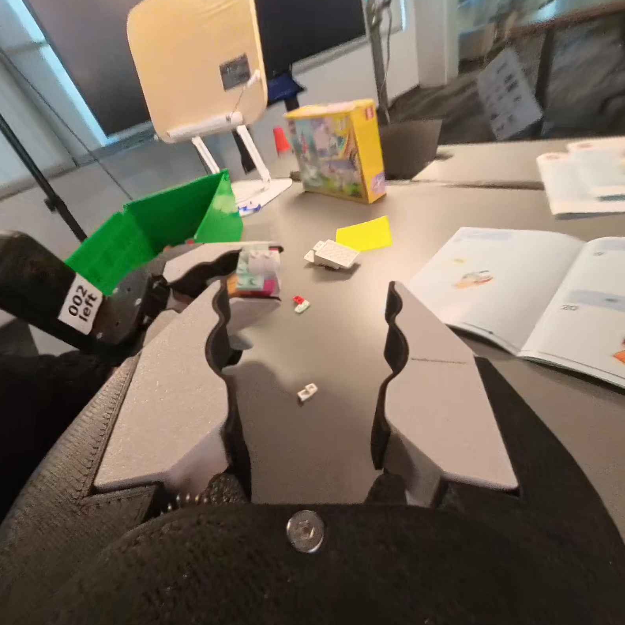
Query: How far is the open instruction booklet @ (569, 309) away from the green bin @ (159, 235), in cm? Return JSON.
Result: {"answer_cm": 64.2}
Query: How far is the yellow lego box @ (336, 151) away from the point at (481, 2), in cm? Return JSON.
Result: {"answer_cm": 622.8}
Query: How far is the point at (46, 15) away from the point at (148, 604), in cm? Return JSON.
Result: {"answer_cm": 172.7}
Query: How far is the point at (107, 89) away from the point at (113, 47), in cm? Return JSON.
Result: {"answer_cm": 14.5}
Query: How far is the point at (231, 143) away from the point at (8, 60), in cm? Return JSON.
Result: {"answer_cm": 145.2}
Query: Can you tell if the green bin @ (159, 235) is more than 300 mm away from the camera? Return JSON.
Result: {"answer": true}
